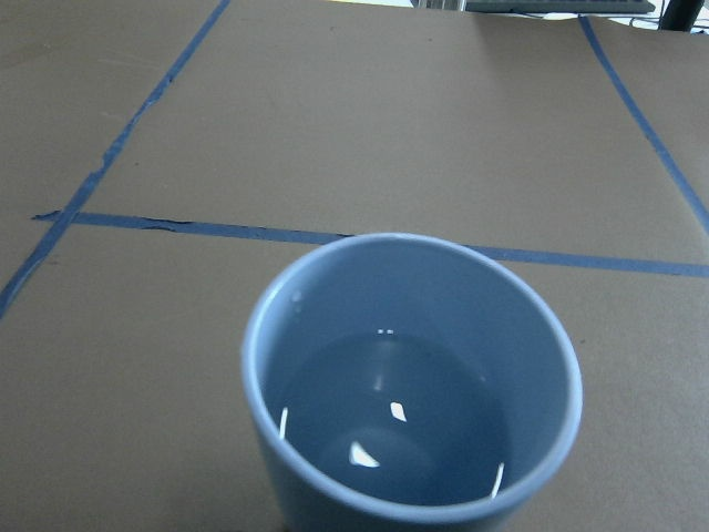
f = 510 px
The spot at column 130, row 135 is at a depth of 36.8 cm.
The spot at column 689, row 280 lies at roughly 29.6 cm from the camera.
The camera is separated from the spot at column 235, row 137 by 37.5 cm.
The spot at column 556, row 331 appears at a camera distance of 12.7 cm.
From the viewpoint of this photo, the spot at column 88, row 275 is 27.1 cm away.
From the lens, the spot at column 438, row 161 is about 36.8 cm away.
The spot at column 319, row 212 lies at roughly 32.0 cm from the camera.
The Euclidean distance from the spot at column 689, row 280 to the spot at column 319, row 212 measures 22.1 cm.
